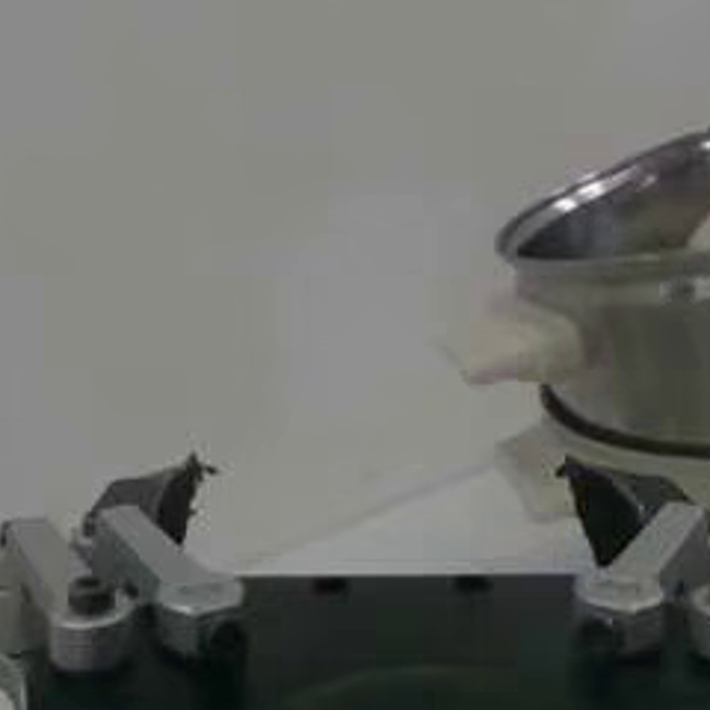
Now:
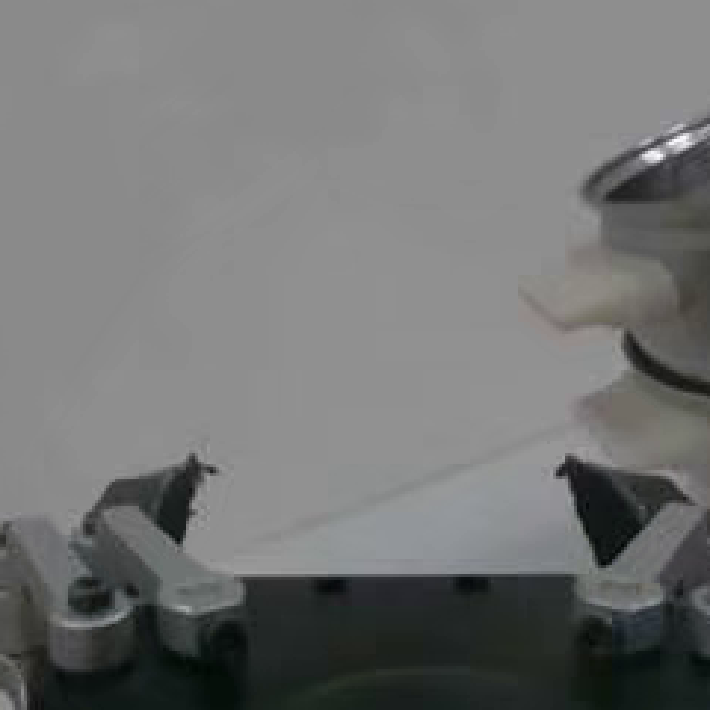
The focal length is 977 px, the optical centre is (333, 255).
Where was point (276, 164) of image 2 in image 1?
[208, 204]
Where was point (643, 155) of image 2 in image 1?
[556, 204]
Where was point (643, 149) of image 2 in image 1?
[556, 198]
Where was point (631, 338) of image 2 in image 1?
[547, 388]
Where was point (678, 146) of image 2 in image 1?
[590, 194]
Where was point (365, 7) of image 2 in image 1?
[295, 49]
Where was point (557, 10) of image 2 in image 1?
[483, 51]
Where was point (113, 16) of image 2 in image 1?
[43, 58]
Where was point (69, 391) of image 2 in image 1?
[1, 435]
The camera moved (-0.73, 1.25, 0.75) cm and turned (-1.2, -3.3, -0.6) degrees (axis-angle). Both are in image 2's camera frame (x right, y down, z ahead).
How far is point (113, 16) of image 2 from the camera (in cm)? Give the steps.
Match in image 1: (43, 58)
Lens distortion: small
Without the rotation = (43, 58) rotated by (1.2, 3.3, 0.6) degrees = (104, 37)
Parallax in y = 37 - 16 = 21 px
Pixels from centre = 37 - 255 = -218 px
Depth = (focal length * move down - pixels from centre * move ahead) / parallax = (977 * 1.25 - (-218) * 0.75) / 21 = (1221.25 - (-163.5)) / 21 = 1384.75 / 21 = 65.9 cm
